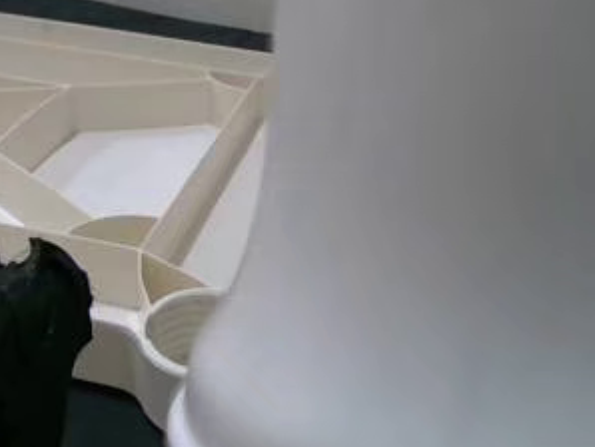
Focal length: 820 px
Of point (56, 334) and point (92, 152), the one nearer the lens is point (56, 334).
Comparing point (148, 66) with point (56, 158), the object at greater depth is point (148, 66).
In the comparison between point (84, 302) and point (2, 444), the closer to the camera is point (2, 444).
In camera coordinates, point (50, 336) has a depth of 9 cm.
